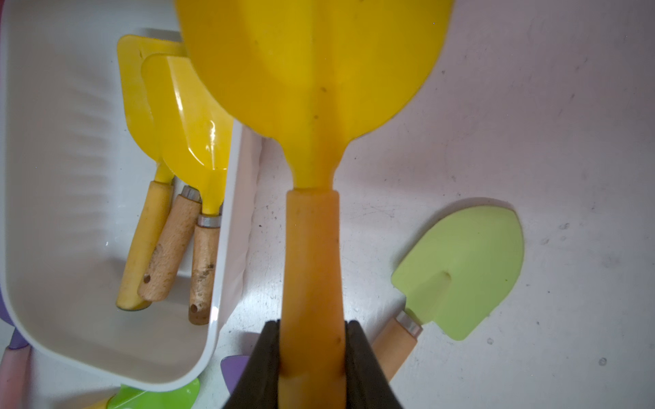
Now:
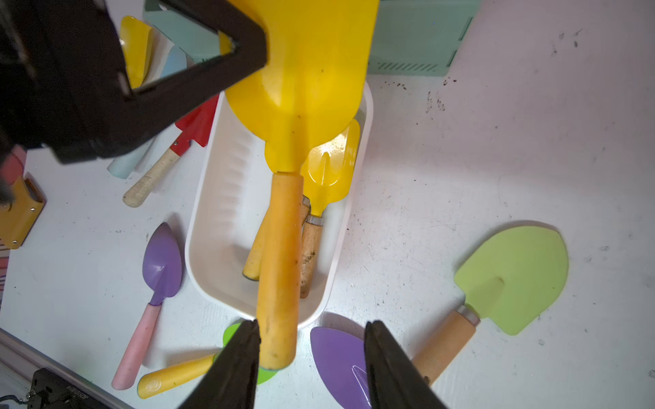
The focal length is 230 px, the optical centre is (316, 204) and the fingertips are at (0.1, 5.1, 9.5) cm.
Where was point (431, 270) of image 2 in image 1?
[365, 270]
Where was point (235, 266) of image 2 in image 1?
[116, 288]
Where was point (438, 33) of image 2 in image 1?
out of view
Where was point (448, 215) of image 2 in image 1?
[385, 198]
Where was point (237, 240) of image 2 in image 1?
[115, 251]
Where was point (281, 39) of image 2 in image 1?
out of view
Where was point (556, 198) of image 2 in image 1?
[513, 167]
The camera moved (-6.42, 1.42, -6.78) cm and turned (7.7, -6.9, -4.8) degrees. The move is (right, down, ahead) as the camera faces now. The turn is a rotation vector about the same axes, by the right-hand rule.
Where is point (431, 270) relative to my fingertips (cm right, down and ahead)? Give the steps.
Match in image 1: (365, 270)
Lens distortion: small
Corrected for the turn = (365, 270) rotated by (-7.7, 6.9, 4.8) degrees = (391, 313)
Shift in y = 313 - 270 = 43 px
Pixels from centre = 313 - 204 = 109 px
Depth = (focal length * move down - pixels from centre * move ahead) / shift = (230 * 1.42 - 109 * (-6.78)) / 43 = (326.6 - (-739.02)) / 43 = 1065.62 / 43 = 24.8 cm
Right of the camera ~ 12.4 cm
Down from the camera ~ 6.8 cm
Offset = (right, down, depth) - fingertips = (12.4, 6.8, 24.8) - (0.1, 5.1, 9.5) = (12.3, 1.7, 15.3) cm
Between the fingers? no
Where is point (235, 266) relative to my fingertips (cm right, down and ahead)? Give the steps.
Match in image 1: (116, 288)
Lens distortion: small
Corrected for the turn = (116, 288) rotated by (-7.7, 6.9, 4.8) degrees = (145, 299)
Shift in x = 145 - 235 = -90 px
Pixels from centre = 145 - 316 = -171 px
Depth = (focal length * move right - pixels from centre * move ahead) / shift = (230 * (-6.42) - (-171) * (-6.78)) / (-90) = (-1476.6 - 1159.38) / (-90) = -2635.98 / (-90) = 29.3 cm
Right of the camera ~ -10.3 cm
Down from the camera ~ 7.4 cm
Offset = (right, down, depth) - fingertips = (-10.3, 7.4, 29.3) - (0.1, 5.1, 9.5) = (-10.4, 2.3, 19.8) cm
Between the fingers? no
